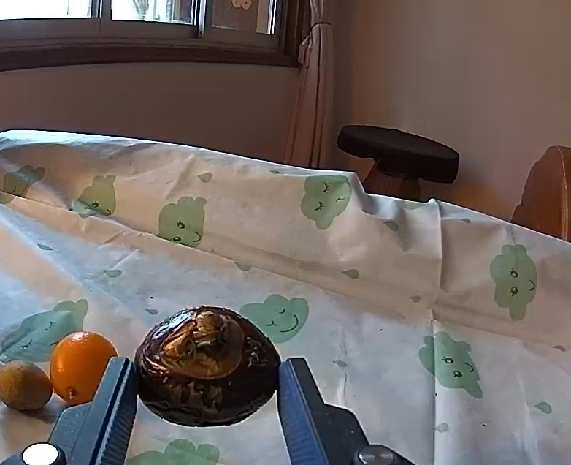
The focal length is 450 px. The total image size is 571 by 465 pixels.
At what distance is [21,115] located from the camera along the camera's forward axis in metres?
1.138

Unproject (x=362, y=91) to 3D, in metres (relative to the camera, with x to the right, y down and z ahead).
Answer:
(0.462, -0.806, 2.475)

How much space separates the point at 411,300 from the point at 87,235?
10.62 inches

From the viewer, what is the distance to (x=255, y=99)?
2083 mm

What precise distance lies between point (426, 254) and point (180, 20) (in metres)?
1.712

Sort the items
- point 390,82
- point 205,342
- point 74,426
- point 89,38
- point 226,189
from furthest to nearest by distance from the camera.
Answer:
point 390,82
point 89,38
point 226,189
point 205,342
point 74,426

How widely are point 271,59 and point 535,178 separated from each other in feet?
4.365

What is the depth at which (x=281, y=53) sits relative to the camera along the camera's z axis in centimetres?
221.5

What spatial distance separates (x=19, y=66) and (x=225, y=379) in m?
1.330

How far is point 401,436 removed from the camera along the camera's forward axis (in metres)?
0.211

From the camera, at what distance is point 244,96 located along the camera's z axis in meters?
2.012

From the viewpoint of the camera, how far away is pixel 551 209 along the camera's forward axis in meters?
1.182

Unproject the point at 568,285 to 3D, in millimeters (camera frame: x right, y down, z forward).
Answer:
(246, 41, 327)

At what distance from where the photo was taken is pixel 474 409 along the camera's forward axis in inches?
9.27

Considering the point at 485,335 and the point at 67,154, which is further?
the point at 67,154

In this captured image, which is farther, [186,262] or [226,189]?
[226,189]

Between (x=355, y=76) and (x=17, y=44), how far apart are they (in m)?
1.858

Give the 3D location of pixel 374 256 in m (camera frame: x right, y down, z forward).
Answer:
(0.070, 0.018, 0.347)

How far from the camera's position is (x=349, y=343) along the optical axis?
28.2cm

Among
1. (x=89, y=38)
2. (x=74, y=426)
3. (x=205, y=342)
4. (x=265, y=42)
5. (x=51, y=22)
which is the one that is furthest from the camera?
(x=265, y=42)

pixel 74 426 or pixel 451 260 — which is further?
pixel 451 260

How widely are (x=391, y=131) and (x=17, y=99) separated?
174.6 cm

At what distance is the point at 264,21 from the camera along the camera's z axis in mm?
2144
